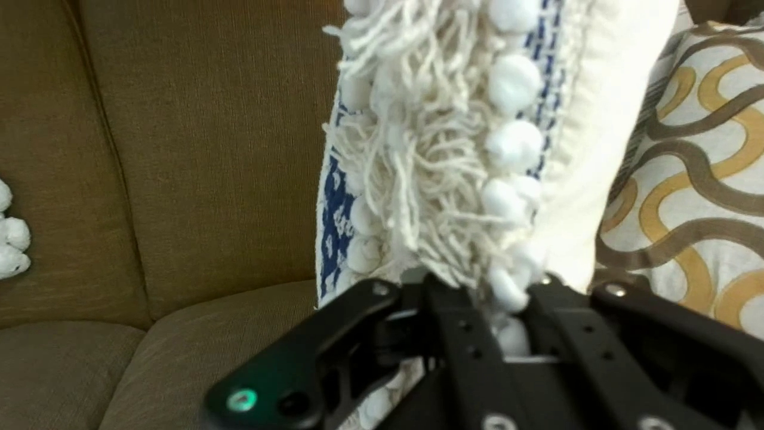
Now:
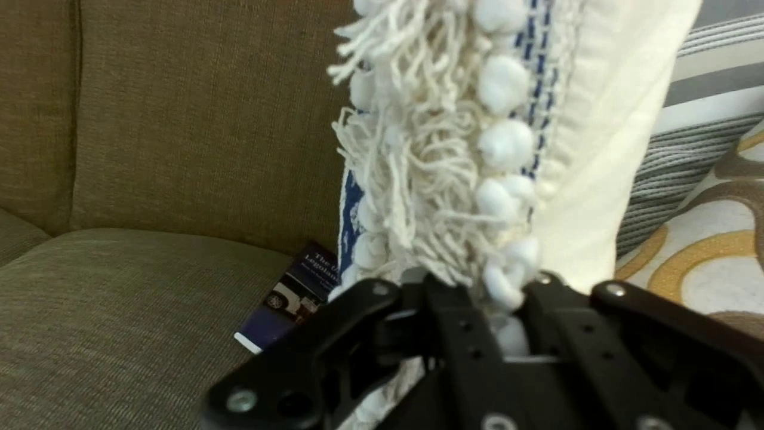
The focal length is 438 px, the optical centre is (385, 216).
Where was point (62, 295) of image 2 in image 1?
[215, 364]
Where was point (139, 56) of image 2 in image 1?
[182, 159]
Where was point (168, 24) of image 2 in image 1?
[201, 127]
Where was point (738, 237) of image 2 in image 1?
[677, 179]
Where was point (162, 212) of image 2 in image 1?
[236, 277]
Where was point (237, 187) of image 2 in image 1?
[294, 238]
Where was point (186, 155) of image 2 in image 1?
[244, 226]
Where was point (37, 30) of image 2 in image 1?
[82, 163]
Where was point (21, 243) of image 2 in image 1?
[127, 342]
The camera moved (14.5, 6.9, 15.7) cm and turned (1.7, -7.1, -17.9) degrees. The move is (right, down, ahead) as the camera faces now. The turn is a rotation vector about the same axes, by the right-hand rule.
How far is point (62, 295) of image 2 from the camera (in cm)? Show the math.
Match in image 1: (215, 364)
Lens distortion: small
Corrected for the turn = (215, 364) rotated by (-1.7, 7.1, 17.9) degrees = (236, 322)
Parallax in x = 236 − 62 = 174 px
Pixels from centre = 236 − 385 = -149 px
Depth = (focal length × move right − pixels from centre × move ahead) / parallax = (438 × 14.5 − (-149) × 15.7) / 174 = (6351 − (-2339.3)) / 174 = 8690.3 / 174 = 49.9 cm
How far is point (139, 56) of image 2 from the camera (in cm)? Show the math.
Match in image 1: (182, 159)
Lens distortion: small
Corrected for the turn = (182, 159) rotated by (-1.7, 7.1, 17.9) degrees = (268, 126)
Parallax in x = 268 − 139 = 129 px
Pixels from centre = 268 − 385 = -117 px
Depth = (focal length × move right − pixels from centre × move ahead) / parallax = (438 × 14.5 − (-117) × 15.7) / 129 = (6351 − (-1836.9)) / 129 = 8187.9 / 129 = 63.5 cm
